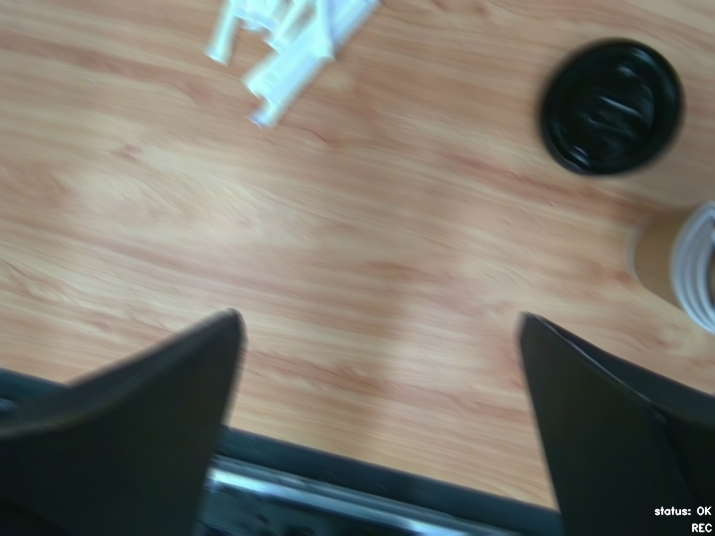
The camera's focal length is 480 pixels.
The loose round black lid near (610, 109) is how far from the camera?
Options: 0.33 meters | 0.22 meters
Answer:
0.33 meters
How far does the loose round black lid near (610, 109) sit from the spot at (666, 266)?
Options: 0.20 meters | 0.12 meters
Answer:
0.12 meters
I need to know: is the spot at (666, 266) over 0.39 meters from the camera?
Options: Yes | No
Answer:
No
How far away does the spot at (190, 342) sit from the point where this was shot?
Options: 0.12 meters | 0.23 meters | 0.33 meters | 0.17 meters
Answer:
0.12 meters
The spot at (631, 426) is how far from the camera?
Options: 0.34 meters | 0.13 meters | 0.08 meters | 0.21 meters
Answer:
0.08 meters
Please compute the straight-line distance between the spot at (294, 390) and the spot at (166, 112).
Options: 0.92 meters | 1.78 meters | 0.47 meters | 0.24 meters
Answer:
0.24 meters
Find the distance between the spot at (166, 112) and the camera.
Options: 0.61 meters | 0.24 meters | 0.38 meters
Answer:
0.38 meters
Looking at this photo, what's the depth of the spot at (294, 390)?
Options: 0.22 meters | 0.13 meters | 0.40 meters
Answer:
0.40 meters
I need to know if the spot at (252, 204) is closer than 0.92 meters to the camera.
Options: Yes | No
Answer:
Yes
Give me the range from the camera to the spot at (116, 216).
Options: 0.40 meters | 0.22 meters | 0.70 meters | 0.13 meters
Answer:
0.40 meters
